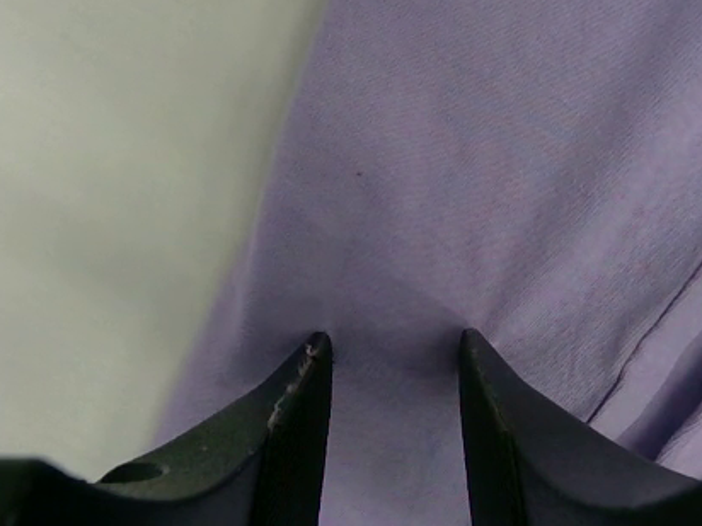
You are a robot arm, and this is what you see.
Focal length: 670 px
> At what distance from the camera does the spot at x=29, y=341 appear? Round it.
The distance between the lens and the spot at x=29, y=341 is 6 inches.
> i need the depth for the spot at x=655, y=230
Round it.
The camera sees the spot at x=655, y=230 at a depth of 5 inches.
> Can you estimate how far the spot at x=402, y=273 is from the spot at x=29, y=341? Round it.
In the real scene, the spot at x=29, y=341 and the spot at x=402, y=273 are separated by 4 inches, point to point.
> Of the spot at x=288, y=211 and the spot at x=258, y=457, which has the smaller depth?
Measured from the camera, the closer of the spot at x=288, y=211 and the spot at x=258, y=457 is the spot at x=258, y=457.
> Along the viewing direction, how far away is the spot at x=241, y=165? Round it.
In this image, the depth of the spot at x=241, y=165 is roughly 6 inches.
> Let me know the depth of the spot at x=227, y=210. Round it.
From where the picture was taken, the spot at x=227, y=210 is about 6 inches away.
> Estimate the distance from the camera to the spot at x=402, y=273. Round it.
The z-distance from the camera to the spot at x=402, y=273 is 6 inches.
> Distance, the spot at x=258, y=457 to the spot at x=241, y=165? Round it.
The actual distance between the spot at x=258, y=457 and the spot at x=241, y=165 is close to 3 inches.
